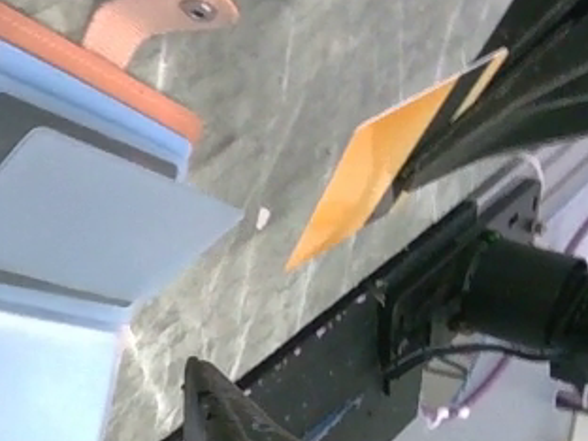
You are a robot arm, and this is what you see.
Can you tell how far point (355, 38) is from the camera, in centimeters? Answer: 38.6 centimeters
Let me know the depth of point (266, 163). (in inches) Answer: 13.9 inches
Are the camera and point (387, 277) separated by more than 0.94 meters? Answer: no
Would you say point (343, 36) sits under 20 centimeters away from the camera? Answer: no
